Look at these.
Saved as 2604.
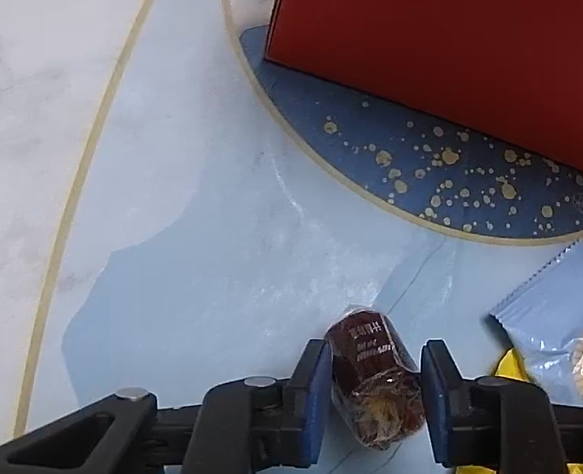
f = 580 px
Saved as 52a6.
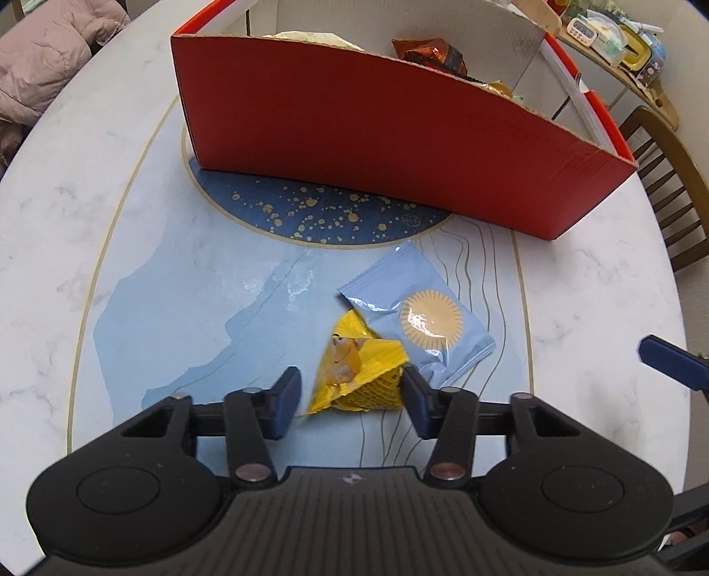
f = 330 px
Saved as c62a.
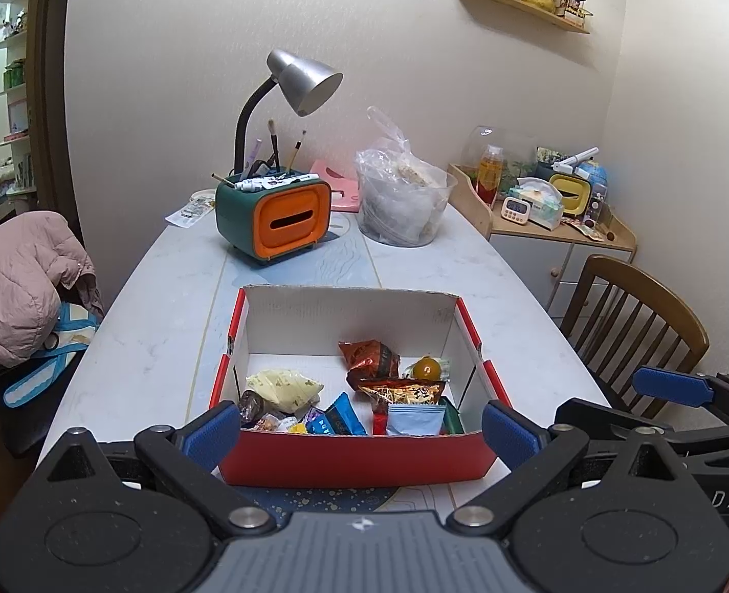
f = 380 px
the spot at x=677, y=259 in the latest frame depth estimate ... 87.3 cm
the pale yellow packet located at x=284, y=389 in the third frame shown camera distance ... 39.6 cm
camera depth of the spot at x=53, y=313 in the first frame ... 18.7 cm
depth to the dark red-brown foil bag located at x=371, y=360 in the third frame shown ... 44.1 cm
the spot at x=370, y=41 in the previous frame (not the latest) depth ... 27.1 cm
